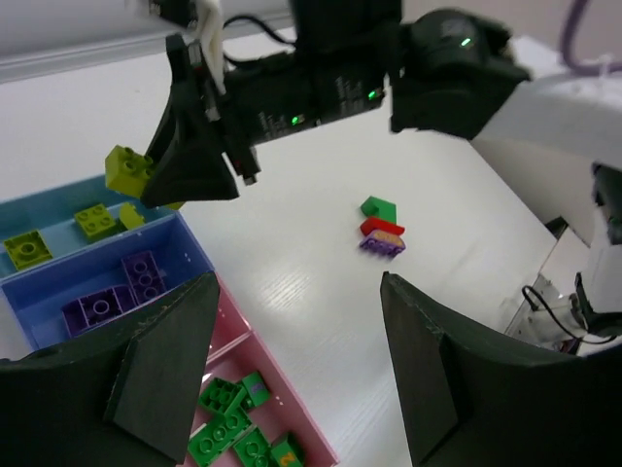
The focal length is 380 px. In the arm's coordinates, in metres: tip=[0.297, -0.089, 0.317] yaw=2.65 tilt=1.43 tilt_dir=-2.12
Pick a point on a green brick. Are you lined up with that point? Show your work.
Green brick: pixel (26, 248)
Going straight down, the gripper lands at: (200, 399)
Offset right in the image ~ -0.193 m
Offset up in the image ~ 0.128 m
Image right, in the arm's axes = (cos(yaw), sin(yaw)) = (cos(2.65), sin(2.65)) = (-0.882, 0.472)
Image up, in the arm's axes = (-sin(yaw), cos(yaw)) = (-0.472, -0.882)
Move = offset right * image right + offset up * image up = -0.193 * (-0.882, 0.472) + 0.128 * (-0.472, -0.882) = (0.110, -0.204) m
New position = tip + move = (0.297, -0.089) + (0.110, -0.204) = (0.407, -0.293) m
Length of the move = sqrt(0.110**2 + (-0.204)**2) = 0.232 m
Lined up (within 0.02 m)? 0.232 >= 0.02, so no
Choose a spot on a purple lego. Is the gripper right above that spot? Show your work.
Purple lego: pixel (141, 271)
Going straight down, the gripper lands at: (200, 399)
Offset right in the image ~ -0.083 m
Offset up in the image ~ 0.120 m
Image right, in the arm's axes = (cos(yaw), sin(yaw)) = (cos(2.65), sin(2.65)) = (-0.882, 0.472)
Image up, in the arm's axes = (-sin(yaw), cos(yaw)) = (-0.472, -0.882)
Move = offset right * image right + offset up * image up = -0.083 * (-0.882, 0.472) + 0.120 * (-0.472, -0.882) = (0.017, -0.145) m
New position = tip + move = (0.297, -0.089) + (0.017, -0.145) = (0.314, -0.234) m
Length of the move = sqrt(0.017**2 + (-0.145)**2) = 0.146 m
Lined up (within 0.02 m)? 0.146 >= 0.02, so no
